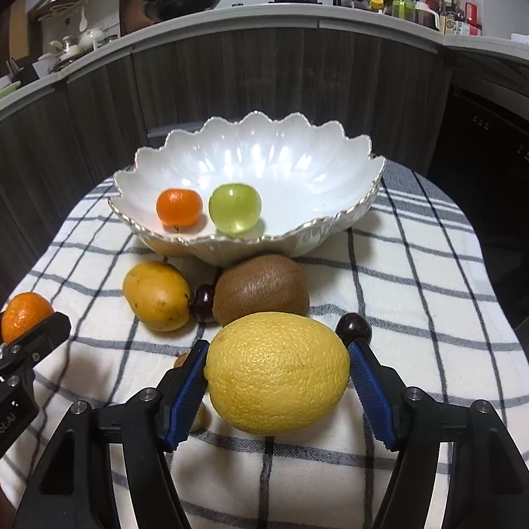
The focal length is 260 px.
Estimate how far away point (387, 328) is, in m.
0.18
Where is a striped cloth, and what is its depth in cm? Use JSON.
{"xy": [408, 268], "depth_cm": 22.0}
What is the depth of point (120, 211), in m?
0.18
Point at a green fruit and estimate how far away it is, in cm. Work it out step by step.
Position in the image: (234, 206)
Endpoints: (210, 216), (260, 199)
Size in pixels = √((260 - 210)² + (216 - 199)²) = 53 px
Physical size ≈ 4.6 cm
Distance = focal length × physical size / size in pixels = 260 × 4.6 / 53 = 22.6 cm
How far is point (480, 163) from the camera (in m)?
0.42
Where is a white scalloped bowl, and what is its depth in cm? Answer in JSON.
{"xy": [314, 178], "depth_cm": 30.2}
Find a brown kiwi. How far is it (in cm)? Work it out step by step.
Position in the image: (268, 282)
Endpoints: (214, 293), (306, 282)
Size in pixels = √((306 - 214)² + (293 - 282)²) = 93 px
Physical size ≈ 5.7 cm
Distance = focal length × physical size / size in pixels = 260 × 5.7 / 93 = 15.9 cm
